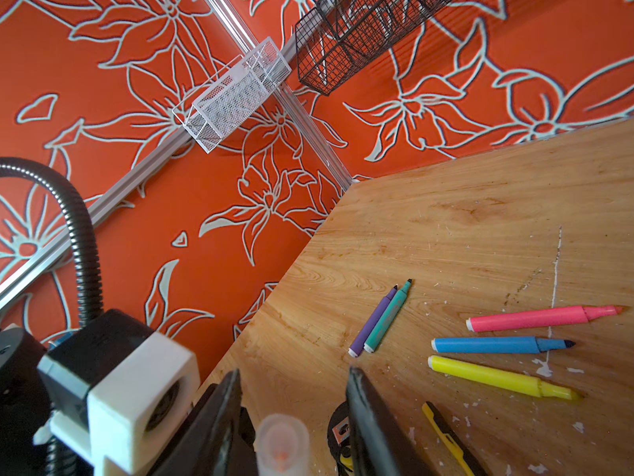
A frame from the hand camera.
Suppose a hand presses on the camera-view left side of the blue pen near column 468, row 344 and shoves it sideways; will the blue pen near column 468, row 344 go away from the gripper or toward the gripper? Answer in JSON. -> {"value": "away from the gripper"}
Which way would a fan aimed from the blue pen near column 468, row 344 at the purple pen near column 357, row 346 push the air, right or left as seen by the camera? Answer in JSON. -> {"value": "left"}
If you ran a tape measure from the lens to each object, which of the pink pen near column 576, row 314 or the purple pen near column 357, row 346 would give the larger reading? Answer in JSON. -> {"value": "the purple pen"}
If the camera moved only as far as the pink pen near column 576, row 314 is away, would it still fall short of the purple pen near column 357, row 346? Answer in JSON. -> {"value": "yes"}
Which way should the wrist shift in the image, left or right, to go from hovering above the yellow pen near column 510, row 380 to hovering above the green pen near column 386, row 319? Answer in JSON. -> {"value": "left"}
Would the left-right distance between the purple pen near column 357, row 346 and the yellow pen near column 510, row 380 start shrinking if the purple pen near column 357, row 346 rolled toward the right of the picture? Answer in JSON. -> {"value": "yes"}
